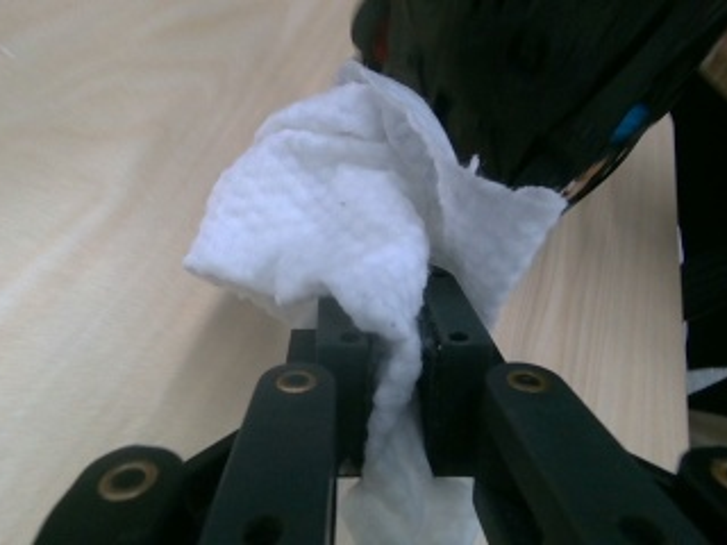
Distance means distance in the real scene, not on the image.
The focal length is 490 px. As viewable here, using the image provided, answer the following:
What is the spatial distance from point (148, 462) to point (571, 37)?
8.8 cm

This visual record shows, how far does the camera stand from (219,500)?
0.05 metres

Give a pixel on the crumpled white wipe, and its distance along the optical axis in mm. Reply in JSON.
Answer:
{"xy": [355, 214], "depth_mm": 91}

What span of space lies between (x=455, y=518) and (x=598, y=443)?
39mm

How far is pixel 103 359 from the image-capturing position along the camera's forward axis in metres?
0.12

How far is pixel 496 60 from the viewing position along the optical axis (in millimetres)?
90

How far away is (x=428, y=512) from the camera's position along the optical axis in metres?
0.09

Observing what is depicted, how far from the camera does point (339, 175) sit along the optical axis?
95 millimetres

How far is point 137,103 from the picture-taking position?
15.1cm

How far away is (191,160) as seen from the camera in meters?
0.15

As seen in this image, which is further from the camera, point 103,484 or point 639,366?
point 639,366

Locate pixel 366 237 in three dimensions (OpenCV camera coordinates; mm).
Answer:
(0, -6, 89)

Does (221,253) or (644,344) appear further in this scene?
(644,344)

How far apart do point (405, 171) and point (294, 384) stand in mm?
45

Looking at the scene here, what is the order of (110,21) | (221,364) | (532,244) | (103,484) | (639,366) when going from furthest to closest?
(639,366)
(110,21)
(221,364)
(532,244)
(103,484)

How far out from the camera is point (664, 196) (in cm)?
30.7

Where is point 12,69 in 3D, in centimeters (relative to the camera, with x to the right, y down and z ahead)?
(-10.1, -5.9, 13.5)

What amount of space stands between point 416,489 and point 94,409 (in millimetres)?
76
